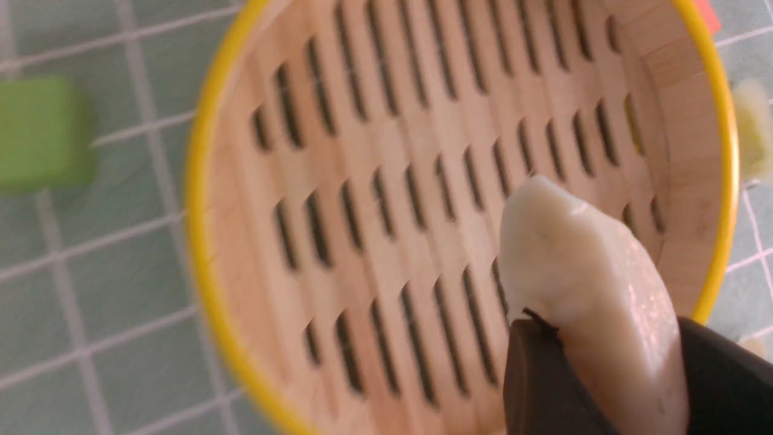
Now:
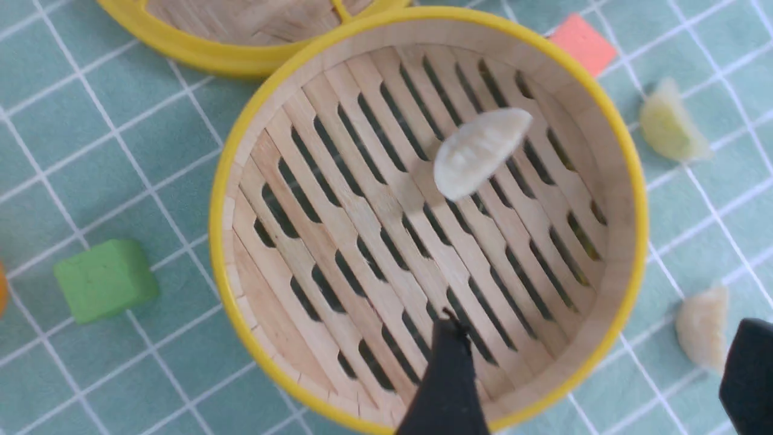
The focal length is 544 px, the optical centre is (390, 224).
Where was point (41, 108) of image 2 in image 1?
out of view
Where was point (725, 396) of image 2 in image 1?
on the gripper
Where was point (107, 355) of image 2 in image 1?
out of view
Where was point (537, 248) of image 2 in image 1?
hidden
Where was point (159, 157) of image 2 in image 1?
out of view
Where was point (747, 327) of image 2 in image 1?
on the gripper
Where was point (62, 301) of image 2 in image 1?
out of view
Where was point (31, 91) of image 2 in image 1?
out of view
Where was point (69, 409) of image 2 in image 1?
out of view
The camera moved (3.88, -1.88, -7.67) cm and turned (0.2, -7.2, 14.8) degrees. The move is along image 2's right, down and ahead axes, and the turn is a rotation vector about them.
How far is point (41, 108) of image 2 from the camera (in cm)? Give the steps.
Match in image 1: out of view, so can't triangulate
Estimated depth ≈ 31.4 cm
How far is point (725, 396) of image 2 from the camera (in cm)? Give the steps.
Match in image 1: it moves with the camera, so can't triangulate
Estimated depth ≈ 10.4 cm
